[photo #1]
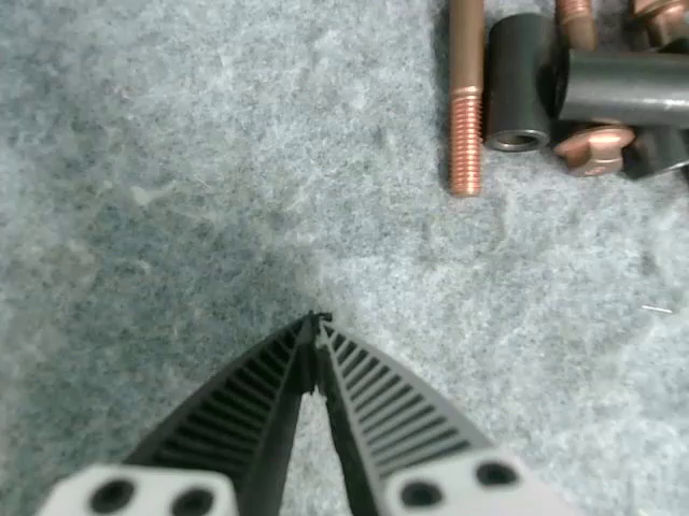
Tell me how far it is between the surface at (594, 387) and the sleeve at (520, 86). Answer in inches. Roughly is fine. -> 3 inches
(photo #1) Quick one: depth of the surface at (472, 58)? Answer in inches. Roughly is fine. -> 5 inches
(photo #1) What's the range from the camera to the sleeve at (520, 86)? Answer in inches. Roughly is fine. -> 5 inches
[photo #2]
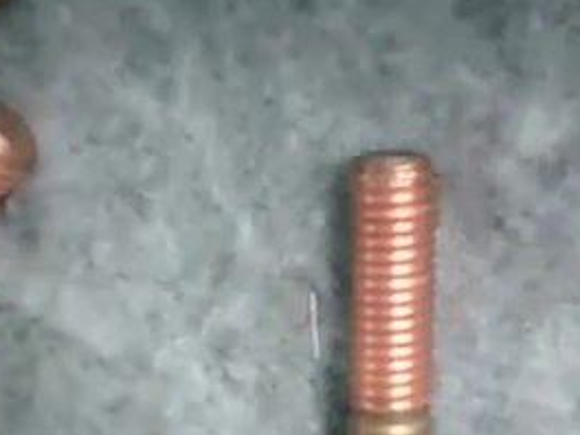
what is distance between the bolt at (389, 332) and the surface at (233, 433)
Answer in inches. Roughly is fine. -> 1 inch
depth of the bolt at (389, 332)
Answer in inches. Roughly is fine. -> 4 inches
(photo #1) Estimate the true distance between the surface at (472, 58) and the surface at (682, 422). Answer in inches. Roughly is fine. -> 5 inches
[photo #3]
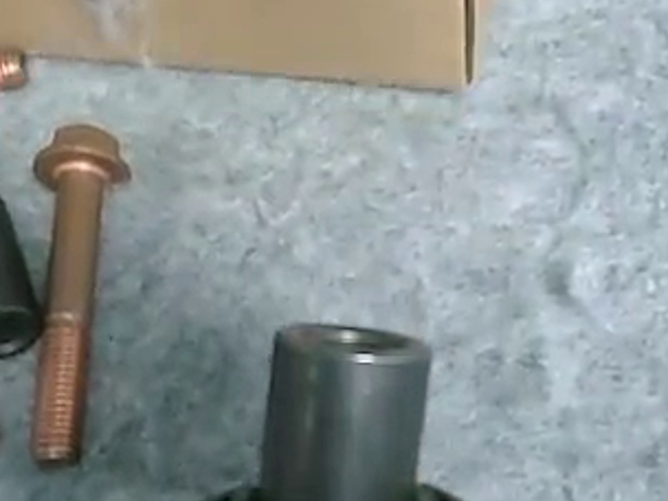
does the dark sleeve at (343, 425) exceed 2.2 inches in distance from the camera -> yes
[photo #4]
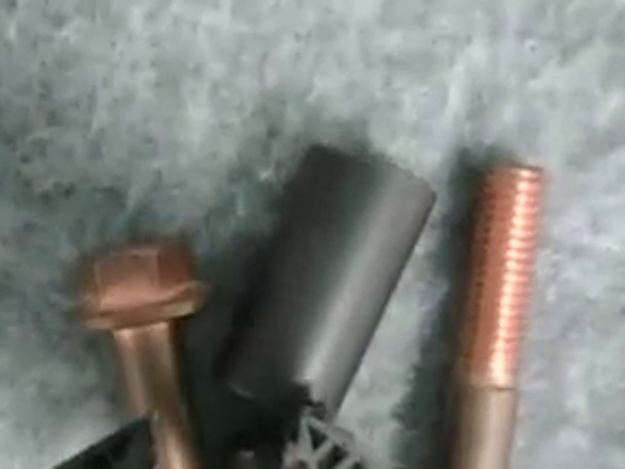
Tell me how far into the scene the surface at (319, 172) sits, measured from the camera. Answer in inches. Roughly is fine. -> 5 inches
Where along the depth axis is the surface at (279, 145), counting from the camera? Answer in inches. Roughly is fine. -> 5 inches
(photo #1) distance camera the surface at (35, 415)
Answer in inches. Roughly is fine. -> 5 inches
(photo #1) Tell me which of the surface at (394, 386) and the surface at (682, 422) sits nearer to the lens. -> the surface at (394, 386)
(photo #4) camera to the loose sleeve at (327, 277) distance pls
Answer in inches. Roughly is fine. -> 5 inches
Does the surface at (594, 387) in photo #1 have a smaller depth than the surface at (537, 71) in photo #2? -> no
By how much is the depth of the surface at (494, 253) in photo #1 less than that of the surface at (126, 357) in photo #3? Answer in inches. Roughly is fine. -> 3 inches
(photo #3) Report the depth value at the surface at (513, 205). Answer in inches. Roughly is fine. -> 8 inches
